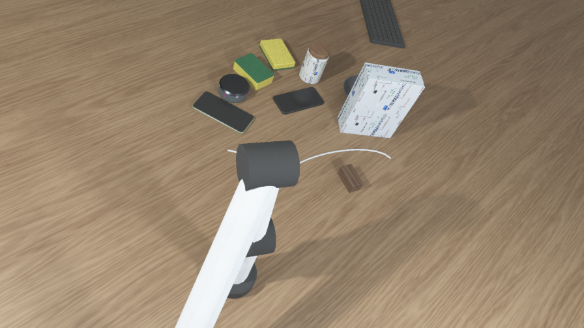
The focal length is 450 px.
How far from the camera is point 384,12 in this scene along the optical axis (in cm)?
166.9

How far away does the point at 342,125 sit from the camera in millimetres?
1258

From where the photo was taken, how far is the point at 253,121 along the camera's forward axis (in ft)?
3.981

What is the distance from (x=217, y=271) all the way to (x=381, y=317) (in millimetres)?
480

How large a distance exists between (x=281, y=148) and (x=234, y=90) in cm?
61.5

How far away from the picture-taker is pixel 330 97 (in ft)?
4.417

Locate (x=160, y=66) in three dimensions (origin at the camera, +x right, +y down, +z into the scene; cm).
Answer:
(-36.7, -27.3, 124.3)

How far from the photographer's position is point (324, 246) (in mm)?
1044

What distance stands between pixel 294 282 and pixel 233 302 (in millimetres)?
142

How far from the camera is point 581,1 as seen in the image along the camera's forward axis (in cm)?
221.1

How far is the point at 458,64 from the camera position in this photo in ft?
5.323

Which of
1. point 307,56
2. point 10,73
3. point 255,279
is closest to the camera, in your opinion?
point 255,279

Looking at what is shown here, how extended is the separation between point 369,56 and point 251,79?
46.9cm

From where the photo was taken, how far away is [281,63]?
134.2 cm

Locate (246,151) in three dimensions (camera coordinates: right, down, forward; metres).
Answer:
(-0.064, -0.017, 0.622)

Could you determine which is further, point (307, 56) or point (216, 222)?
point (307, 56)

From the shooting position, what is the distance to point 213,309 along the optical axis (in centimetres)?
66.7

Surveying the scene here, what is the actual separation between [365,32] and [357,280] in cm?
94.0

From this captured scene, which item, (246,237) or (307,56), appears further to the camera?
(307,56)

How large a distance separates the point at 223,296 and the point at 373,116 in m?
0.720

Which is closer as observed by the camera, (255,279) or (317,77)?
(255,279)

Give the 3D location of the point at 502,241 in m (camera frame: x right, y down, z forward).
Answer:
(0.561, 0.206, 1.192)

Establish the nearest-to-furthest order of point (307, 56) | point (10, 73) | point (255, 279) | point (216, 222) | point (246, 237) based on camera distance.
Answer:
point (246, 237), point (255, 279), point (216, 222), point (10, 73), point (307, 56)
